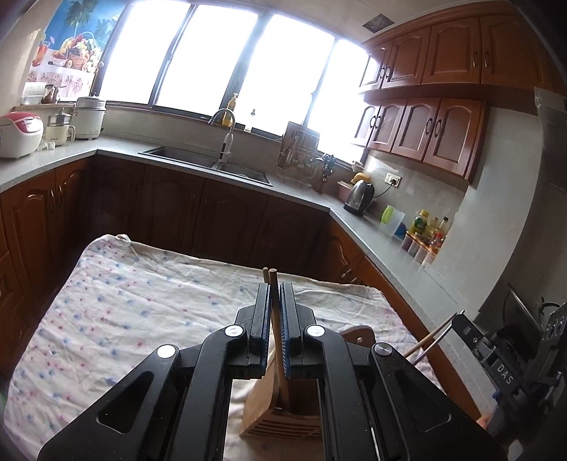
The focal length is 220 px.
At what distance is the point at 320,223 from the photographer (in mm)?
1291

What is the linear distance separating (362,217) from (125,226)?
1506 millimetres

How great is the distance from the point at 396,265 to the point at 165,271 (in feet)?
2.620

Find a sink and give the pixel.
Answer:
(208, 165)

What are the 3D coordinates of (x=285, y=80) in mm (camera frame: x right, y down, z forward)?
(37, -1272, 1560)

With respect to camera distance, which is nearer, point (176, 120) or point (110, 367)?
point (110, 367)

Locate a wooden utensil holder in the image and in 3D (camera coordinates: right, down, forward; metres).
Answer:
[283, 416], at (0.003, 0.162, 0.141)

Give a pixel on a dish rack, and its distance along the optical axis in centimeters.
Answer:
(301,156), 149.2 centimeters

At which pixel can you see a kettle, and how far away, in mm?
(360, 197), 1342 mm

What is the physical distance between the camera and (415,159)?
998 millimetres

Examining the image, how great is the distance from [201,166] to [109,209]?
640 millimetres

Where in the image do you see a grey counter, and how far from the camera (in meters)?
[305,199], 1.247 meters

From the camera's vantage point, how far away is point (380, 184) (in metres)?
1.672

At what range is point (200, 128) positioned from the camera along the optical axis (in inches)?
57.00

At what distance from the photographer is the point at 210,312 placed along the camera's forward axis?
1.184 feet

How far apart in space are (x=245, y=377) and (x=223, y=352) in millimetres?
13

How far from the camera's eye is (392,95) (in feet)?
3.832

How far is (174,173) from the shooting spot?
3.350ft

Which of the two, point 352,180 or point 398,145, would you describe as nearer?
point 398,145

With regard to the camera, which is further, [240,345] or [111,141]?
[111,141]

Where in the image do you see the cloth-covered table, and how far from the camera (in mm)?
(141, 302), 309 mm

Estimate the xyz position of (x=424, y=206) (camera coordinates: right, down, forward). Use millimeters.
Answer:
(906, -152, 1195)

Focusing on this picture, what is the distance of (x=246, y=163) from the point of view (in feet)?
5.242
